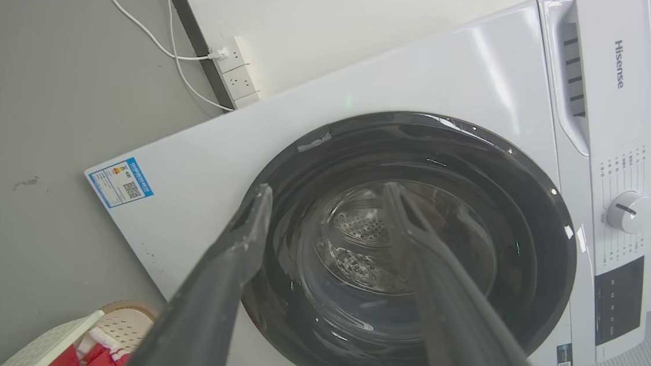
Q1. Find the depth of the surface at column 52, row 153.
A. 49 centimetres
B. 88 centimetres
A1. A.

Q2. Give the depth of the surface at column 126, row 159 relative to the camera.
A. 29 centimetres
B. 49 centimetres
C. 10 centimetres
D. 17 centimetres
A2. B.

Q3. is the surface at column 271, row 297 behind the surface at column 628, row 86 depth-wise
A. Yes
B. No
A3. A.

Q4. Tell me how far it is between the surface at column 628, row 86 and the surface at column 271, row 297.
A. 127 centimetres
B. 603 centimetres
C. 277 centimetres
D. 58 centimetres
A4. D.

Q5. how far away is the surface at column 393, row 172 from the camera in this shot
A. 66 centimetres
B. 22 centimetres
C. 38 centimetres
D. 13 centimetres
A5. C.

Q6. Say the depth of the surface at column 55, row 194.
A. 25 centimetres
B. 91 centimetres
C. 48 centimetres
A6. C.

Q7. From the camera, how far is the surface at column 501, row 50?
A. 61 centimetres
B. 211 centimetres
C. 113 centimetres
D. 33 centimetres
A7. D.

